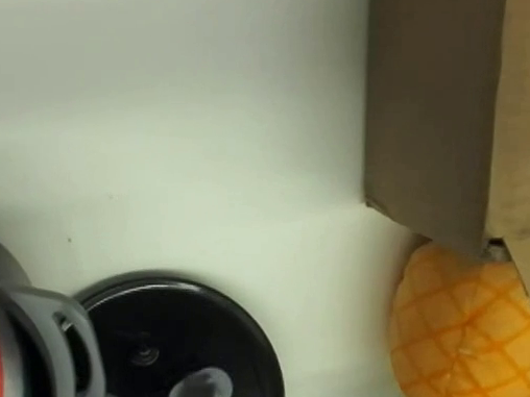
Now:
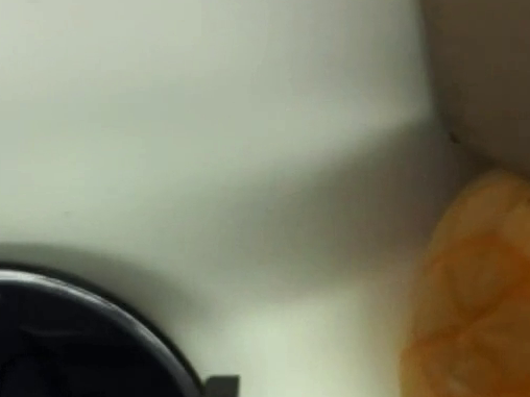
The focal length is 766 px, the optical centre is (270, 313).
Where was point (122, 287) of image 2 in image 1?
[229, 291]
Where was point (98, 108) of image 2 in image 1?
[228, 198]
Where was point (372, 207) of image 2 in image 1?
[357, 252]
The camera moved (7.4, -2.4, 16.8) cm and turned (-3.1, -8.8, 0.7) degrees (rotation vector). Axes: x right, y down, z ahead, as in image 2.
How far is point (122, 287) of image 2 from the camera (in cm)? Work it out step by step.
Match in image 1: (229, 291)
Lens distortion: small
Corrected for the turn = (229, 291) rotated by (3.1, 8.8, -0.7) degrees = (347, 249)
Disparity in x = 347 - 122 = 225 px
Pixels from centre = 347 - 270 = 77 px
Depth = (focal length × move right - pixels from centre × move ahead) / disparity = (766 × 7.4 - 77 × 16.8) / 225 = (5668.4 - 1293.6) / 225 = 4374.8 / 225 = 19.4 cm
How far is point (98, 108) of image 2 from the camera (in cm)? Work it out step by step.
Match in image 1: (228, 198)
Lens distortion: small
Corrected for the turn = (228, 198) rotated by (3.1, 8.8, -0.7) degrees = (344, 155)
Disparity in x = 344 - 98 = 246 px
Pixels from centre = 344 - 270 = 74 px
Depth = (focal length × move right - pixels from centre × move ahead) / disparity = (766 × 7.4 - 74 × 16.8) / 246 = (5668.4 - 1243.2) / 246 = 4425.2 / 246 = 18.0 cm
